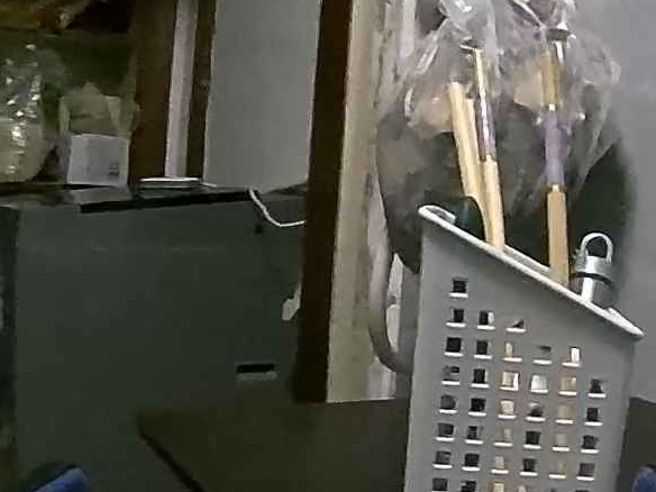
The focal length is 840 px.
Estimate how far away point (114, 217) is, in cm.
121.1
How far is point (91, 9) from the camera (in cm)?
200.8
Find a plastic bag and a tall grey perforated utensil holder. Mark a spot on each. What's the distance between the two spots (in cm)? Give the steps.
Plastic bag: pixel (510, 41), depth ≈ 74.7 cm
Tall grey perforated utensil holder: pixel (522, 375), depth ≈ 27.6 cm
Offset across the image ≈ 25.7 cm
Depth offset = 74.7 - 27.6 = 47.1 cm
Total distance = √(offset across the image² + depth offset²) = √(25.7² + 47.1²) = 53.7 cm
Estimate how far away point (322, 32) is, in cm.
108.6
